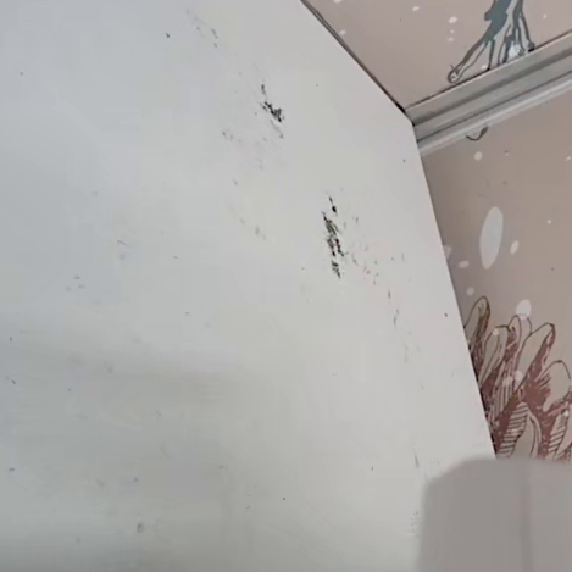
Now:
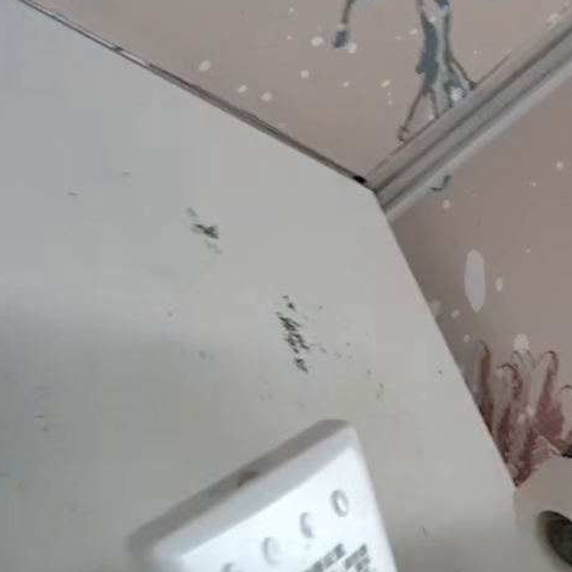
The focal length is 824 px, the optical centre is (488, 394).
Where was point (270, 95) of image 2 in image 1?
out of view
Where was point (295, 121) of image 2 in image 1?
[357, 31]
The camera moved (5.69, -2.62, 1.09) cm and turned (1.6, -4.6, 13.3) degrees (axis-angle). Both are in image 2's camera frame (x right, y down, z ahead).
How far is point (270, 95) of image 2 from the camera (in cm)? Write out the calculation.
Same point in image 1: out of view, so can't triangulate
Depth by eye ≈ 76.4 cm
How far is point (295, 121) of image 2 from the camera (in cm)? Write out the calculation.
Same point in image 1: (357, 31)
Lens distortion: small, but non-square pixels can throw off triangulation
Depth by eye ≈ 81.4 cm
